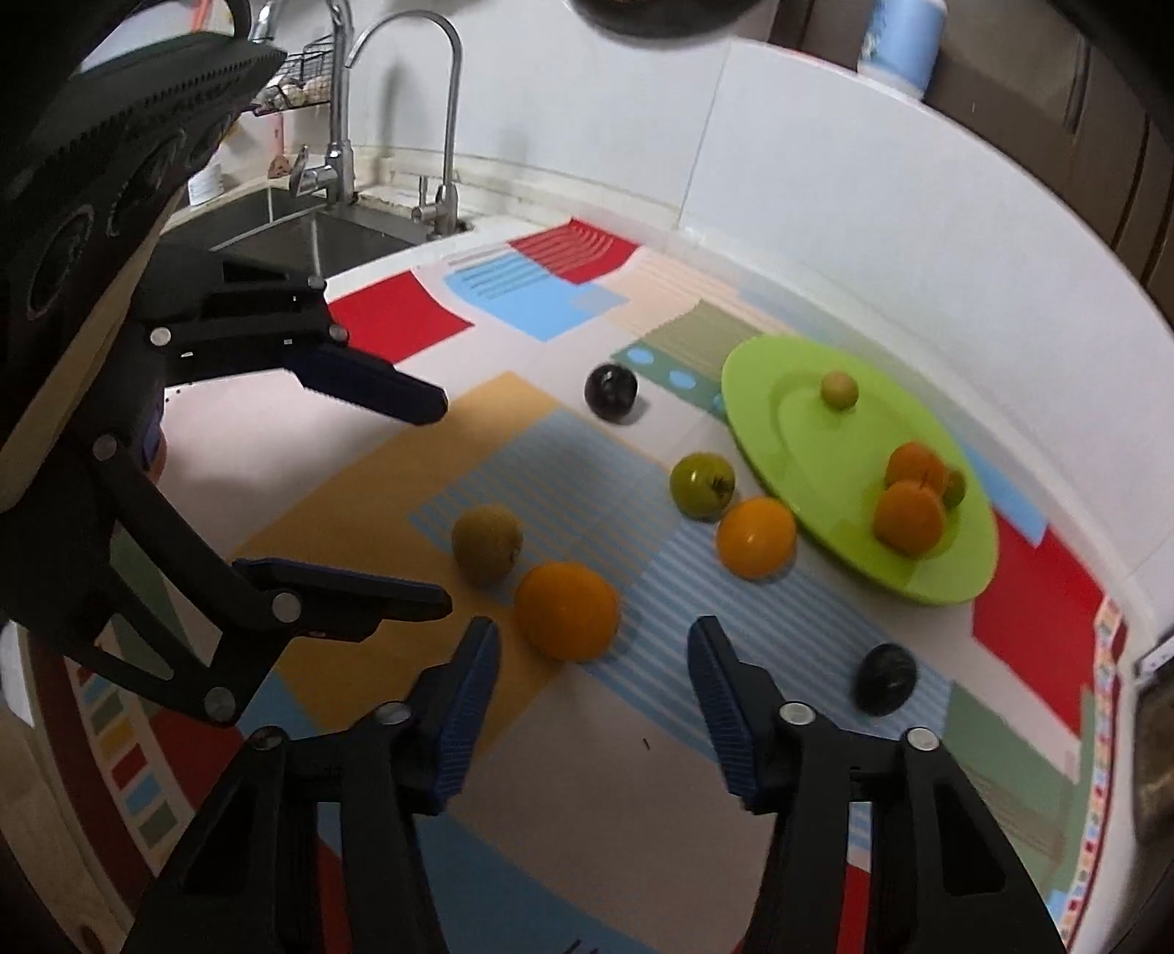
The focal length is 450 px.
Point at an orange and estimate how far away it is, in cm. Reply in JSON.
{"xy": [564, 607], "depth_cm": 13.5}
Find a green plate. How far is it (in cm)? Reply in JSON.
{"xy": [821, 459], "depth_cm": 23.9}
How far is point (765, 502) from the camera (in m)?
0.178
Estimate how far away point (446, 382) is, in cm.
22.7
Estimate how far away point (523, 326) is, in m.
0.273
